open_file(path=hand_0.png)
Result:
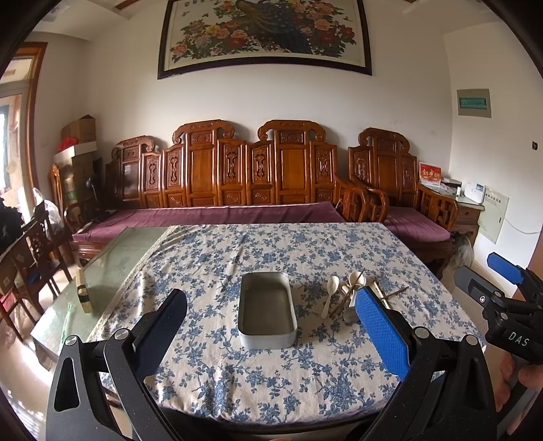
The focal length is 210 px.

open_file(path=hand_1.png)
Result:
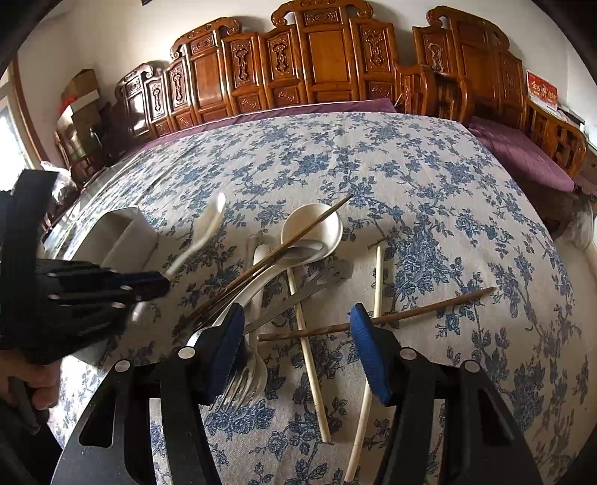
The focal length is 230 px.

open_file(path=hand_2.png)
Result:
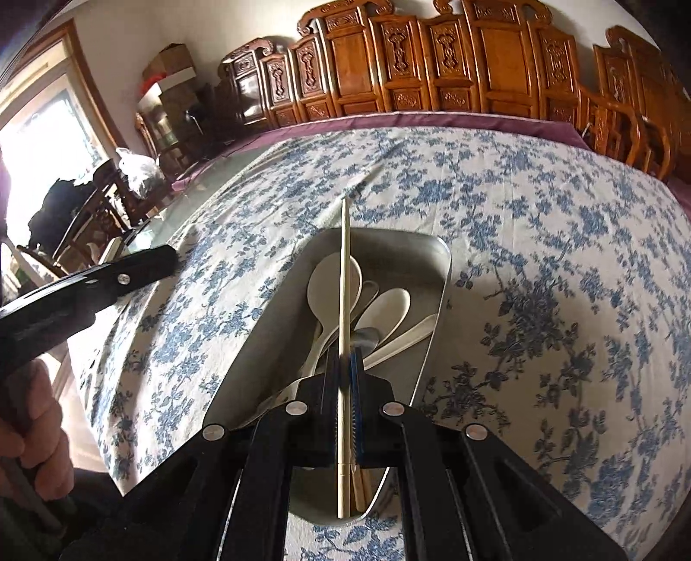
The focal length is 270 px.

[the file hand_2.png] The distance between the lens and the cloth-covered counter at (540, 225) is 0.8 feet.
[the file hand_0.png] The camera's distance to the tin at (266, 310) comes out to 1.6 feet.
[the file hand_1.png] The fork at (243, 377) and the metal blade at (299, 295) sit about 0.3 feet from each other.
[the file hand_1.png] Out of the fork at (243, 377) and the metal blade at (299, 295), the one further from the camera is the metal blade.
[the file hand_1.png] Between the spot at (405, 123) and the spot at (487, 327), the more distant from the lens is the spot at (405, 123).
